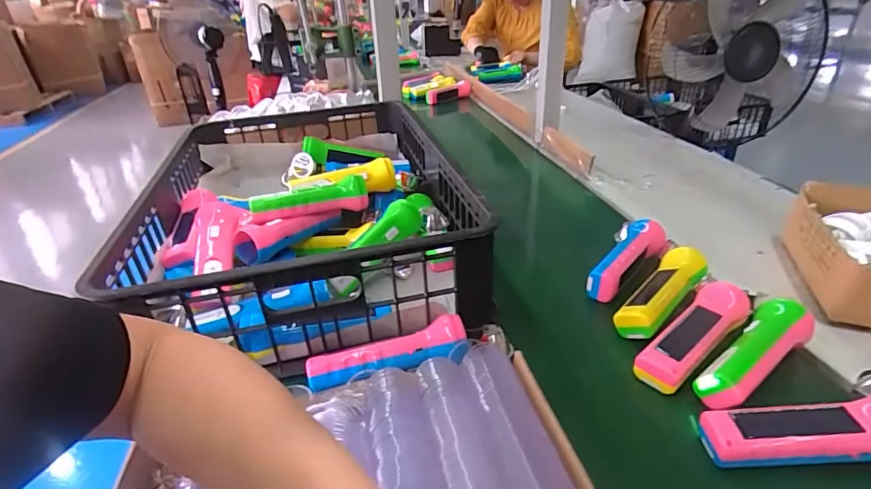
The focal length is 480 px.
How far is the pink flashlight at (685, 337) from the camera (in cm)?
51.0
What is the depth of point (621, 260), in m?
0.614
